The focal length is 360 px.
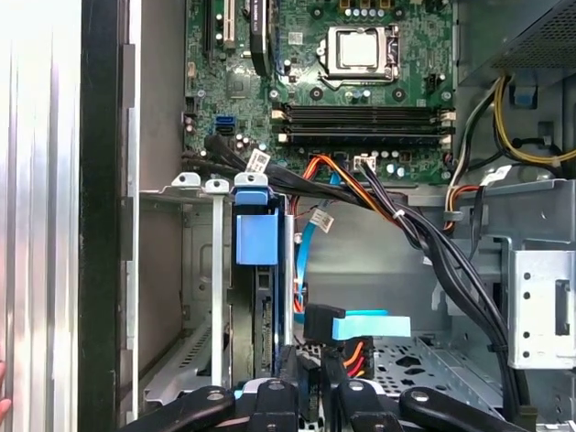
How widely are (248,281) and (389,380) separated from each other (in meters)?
0.14

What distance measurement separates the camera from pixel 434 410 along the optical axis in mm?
98

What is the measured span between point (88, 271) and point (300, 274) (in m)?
0.15

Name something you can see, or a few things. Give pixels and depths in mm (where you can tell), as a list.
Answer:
- black cable connector (324, 321)
- disk (262, 316): 197 mm

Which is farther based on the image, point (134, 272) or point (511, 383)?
point (511, 383)

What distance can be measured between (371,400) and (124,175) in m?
0.15

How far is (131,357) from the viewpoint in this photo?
182 millimetres

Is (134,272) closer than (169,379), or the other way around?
(134,272)

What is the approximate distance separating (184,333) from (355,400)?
0.861 ft

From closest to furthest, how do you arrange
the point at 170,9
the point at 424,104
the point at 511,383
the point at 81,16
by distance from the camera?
the point at 81,16 → the point at 511,383 → the point at 170,9 → the point at 424,104

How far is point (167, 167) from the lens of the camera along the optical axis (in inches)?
11.18

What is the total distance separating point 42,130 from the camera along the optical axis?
0.35 m

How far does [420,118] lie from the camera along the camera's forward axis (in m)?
0.33

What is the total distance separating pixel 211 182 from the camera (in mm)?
190

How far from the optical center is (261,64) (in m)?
0.29

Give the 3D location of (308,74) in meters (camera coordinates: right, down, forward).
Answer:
(0.019, -0.130, 0.333)

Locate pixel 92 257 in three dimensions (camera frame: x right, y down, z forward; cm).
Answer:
(-9.5, 2.0, 17.3)

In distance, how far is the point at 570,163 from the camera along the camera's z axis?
0.32m
